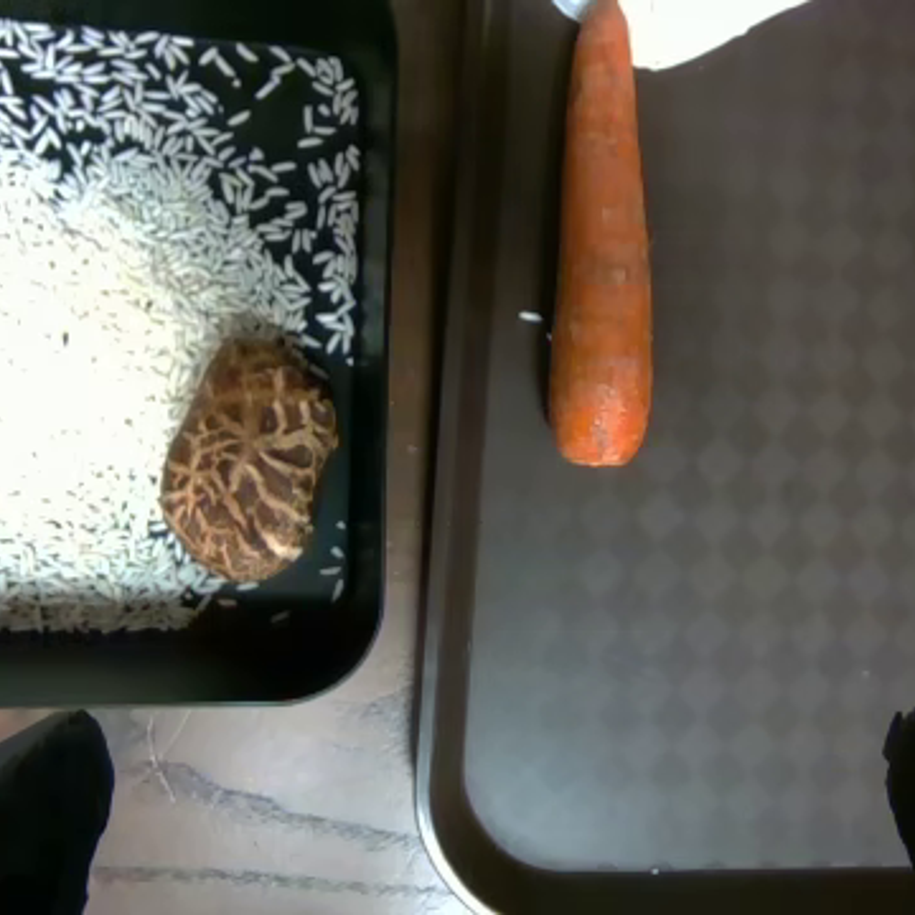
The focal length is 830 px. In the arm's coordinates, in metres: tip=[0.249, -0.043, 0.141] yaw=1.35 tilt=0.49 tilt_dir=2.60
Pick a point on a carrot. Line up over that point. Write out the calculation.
Carrot: pixel (601, 255)
Going straight down, the gripper lands at: (413, 576)
Error right in the image ≈ 0.049 m
Error up in the image ≈ 0.090 m
Image right, in the arm's axes = (cos(yaw), sin(yaw)) = (cos(1.35), sin(1.35)) = (0.219, 0.976)
Image up, in the arm's axes = (-sin(yaw), cos(yaw)) = (-0.976, 0.219)
Move = error right × image right + error up × image up = 0.049 × (0.219, 0.976) + 0.090 × (-0.976, 0.219) = (-0.077, 0.068) m
New position = tip + move = (0.249, -0.043) + (-0.077, 0.068) = (0.172, 0.025) m
Distance to move = √((-0.077)² + 0.068²) = 0.103 m
Already lined up (within 0.02 m)? 0.103 ≥ 0.02, so no
